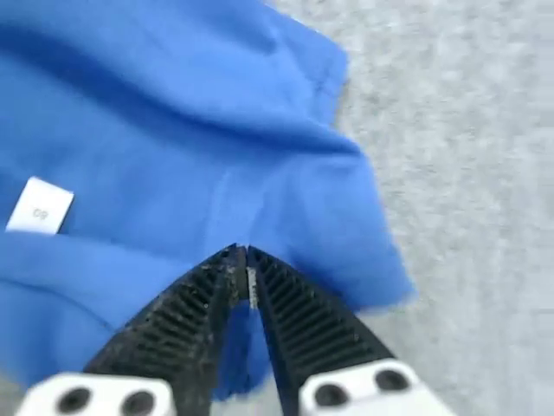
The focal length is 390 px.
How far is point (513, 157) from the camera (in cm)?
19.4
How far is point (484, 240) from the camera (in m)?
0.197
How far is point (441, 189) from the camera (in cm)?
18.8
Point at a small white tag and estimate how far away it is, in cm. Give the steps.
Pixel: (41, 208)
Opposite edges: (31, 231), (52, 185)
Size in the image = √((52 - 31)² + (231 - 185)²) = 51 px
Physical size ≈ 1.8 cm
Depth = focal length · physical size / size in the image = 390 · 1.8 / 51 = 13.8 cm
